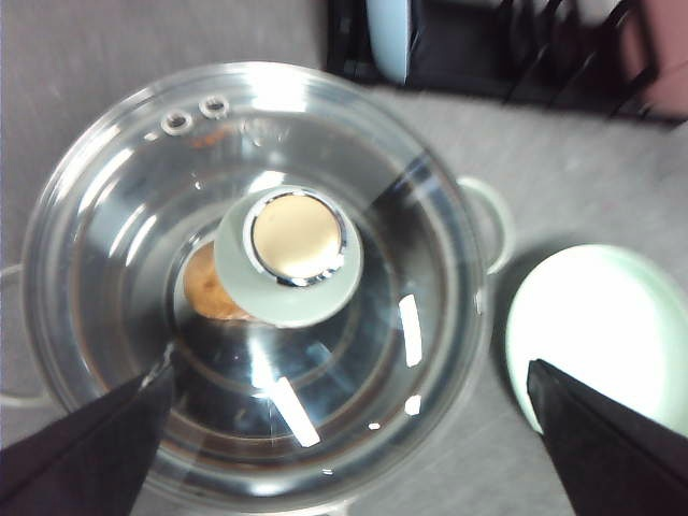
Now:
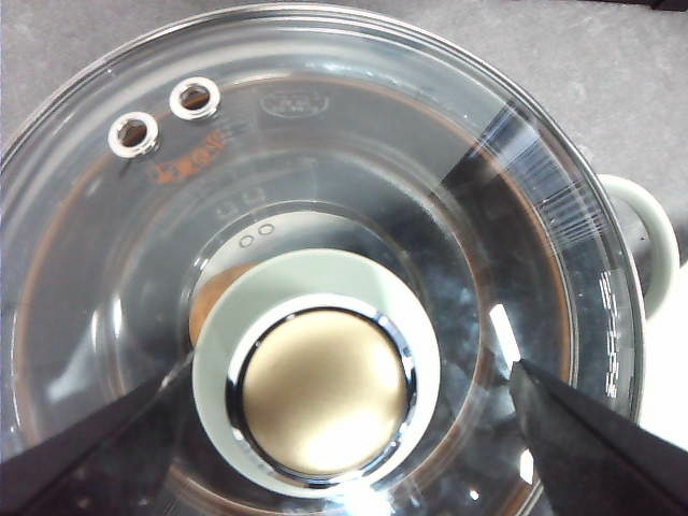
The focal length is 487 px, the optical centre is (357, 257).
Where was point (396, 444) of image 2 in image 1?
[335, 265]
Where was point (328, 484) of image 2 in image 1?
[297, 285]
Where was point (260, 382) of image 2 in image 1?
[263, 227]
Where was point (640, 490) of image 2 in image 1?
on the gripper
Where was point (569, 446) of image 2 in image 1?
on the gripper
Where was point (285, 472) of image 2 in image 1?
[276, 275]
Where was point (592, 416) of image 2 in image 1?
on the gripper
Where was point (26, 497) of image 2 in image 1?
on the gripper
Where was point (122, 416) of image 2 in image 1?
on the gripper
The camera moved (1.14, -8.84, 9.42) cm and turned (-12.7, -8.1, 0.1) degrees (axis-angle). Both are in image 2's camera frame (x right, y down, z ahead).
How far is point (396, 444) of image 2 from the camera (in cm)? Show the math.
Match in image 1: (335, 265)
Lens distortion: small
Corrected for the turn = (335, 265) rotated by (12.7, 8.1, -0.1) degrees = (404, 155)
Parallax in y = 155 − 444 = -289 px
Pixels from centre = 155 − 257 = -102 px
Depth = (focal length × move down − pixels from centre × move ahead) ÷ parallax = (487 × (-8.84) − (-102) × 9.42) ÷ (-289) = (-4305.08 − (-960.84)) ÷ (-289) = -3344.24 ÷ (-289) = 11.6 cm
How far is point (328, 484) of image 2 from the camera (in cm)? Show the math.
Match in image 1: (297, 285)
Lens distortion: small
Corrected for the turn = (297, 285) rotated by (12.7, 8.1, -0.1) degrees = (366, 176)
Parallax in y = 176 − 484 = -308 px
Pixels from centre = 176 − 257 = -81 px
Depth = (focal length × move down − pixels from centre × move ahead) ÷ parallax = (487 × (-8.84) − (-81) × 9.42) ÷ (-308) = (-4305.08 − (-763.02)) ÷ (-308) = -3542.06 ÷ (-308) = 11.5 cm
